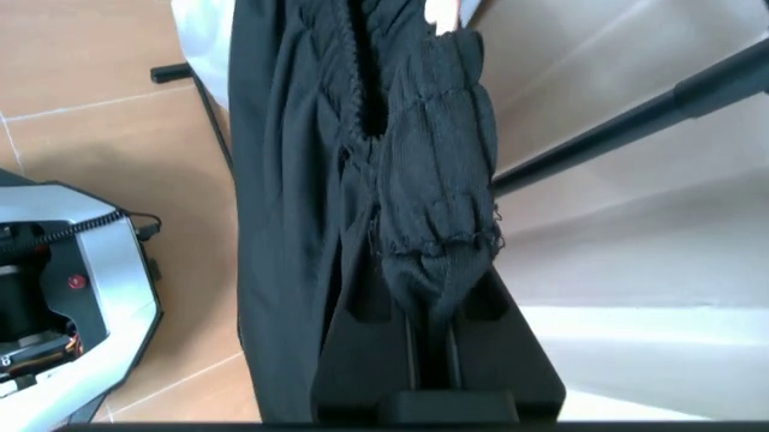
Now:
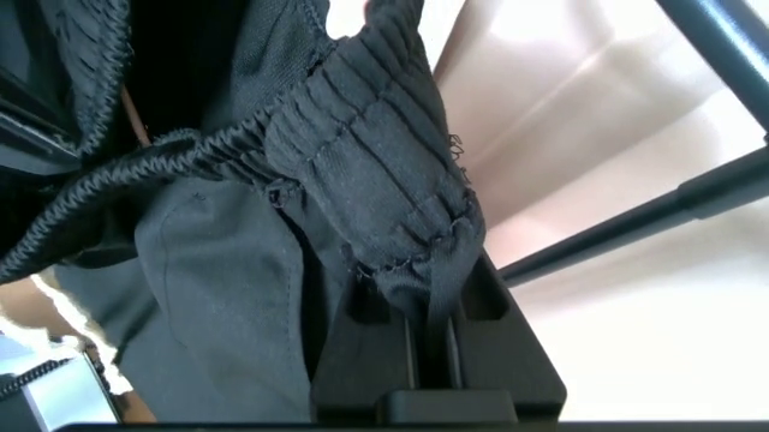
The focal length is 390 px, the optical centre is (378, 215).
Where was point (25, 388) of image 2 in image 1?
[78, 235]
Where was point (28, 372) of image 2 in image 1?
[81, 223]
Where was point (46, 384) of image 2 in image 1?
[95, 237]
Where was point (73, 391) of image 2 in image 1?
[117, 251]
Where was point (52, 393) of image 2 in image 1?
[100, 247]
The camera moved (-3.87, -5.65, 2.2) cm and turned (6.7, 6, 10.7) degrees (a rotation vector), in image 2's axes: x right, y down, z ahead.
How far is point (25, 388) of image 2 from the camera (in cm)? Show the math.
Same point in image 1: (78, 235)
Lens distortion: small
Without the rotation = (78, 235) rotated by (-6.7, -6, -10.7) degrees = (14, 352)
Disparity in y = 352 - 388 = -36 px
Pixels from centre = 352 - 215 = 137 px
Depth = (focal length · move down - pixels from centre · move ahead) / disparity = (390 · (-5.65) - 137 · 2.2) / (-36) = (-2203.5 - 301.4) / (-36) = -2504.9 / (-36) = 69.6 cm
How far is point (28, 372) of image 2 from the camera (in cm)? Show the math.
Same point in image 1: (81, 223)
Lens distortion: small
Without the rotation = (81, 223) rotated by (-6.7, -6, -10.7) degrees = (16, 337)
Disparity in y = 337 - 372 = -35 px
Pixels from centre = 337 - 215 = 122 px
Depth = (focal length · move down - pixels from centre · move ahead) / disparity = (390 · (-5.65) - 122 · 2.2) / (-35) = (-2203.5 - 268.4) / (-35) = -2471.9 / (-35) = 70.6 cm
